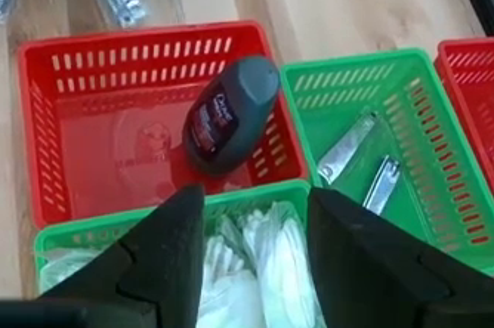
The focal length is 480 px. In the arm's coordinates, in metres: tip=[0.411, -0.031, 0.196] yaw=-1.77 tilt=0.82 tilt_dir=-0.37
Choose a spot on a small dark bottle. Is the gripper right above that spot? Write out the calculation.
Small dark bottle: pixel (229, 117)
Where the gripper would land: (166, 292)
Offset right in the picture ≈ 0.020 m
Offset up in the picture ≈ 0.078 m
Picture right, in the arm's axes = (cos(yaw), sin(yaw)) = (cos(-1.77), sin(-1.77)) = (-0.198, -0.980)
Picture up, in the arm's axes = (-sin(yaw), cos(yaw)) = (0.980, -0.198)
Move = offset right × picture right + offset up × picture up = 0.020 × (-0.198, -0.980) + 0.078 × (0.980, -0.198) = (0.072, -0.035) m
Goal = tip + move = (0.411, -0.031) + (0.072, -0.035) = (0.483, -0.066) m
Length of the move = √(0.072² + (-0.035)²) = 0.080 m
Lined up (within 0.02 m)? 0.080 ≥ 0.02, so no
